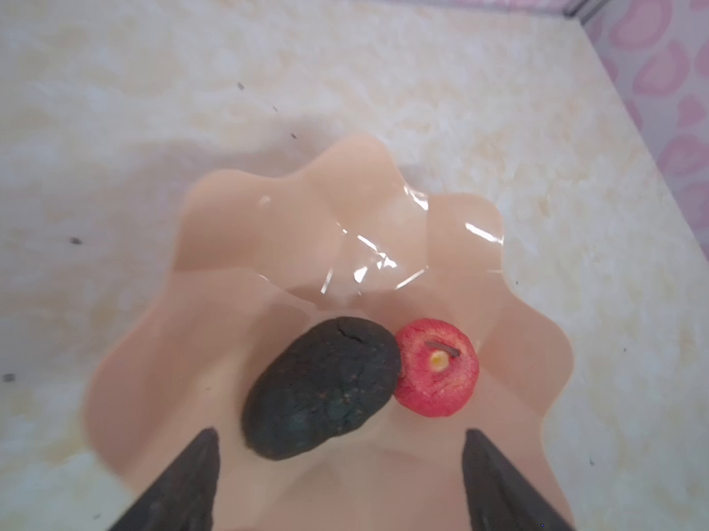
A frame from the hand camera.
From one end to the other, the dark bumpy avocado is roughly 3.4 in.
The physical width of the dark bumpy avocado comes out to 2.0 in.
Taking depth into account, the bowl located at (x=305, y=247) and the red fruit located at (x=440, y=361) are 4.1 in apart.
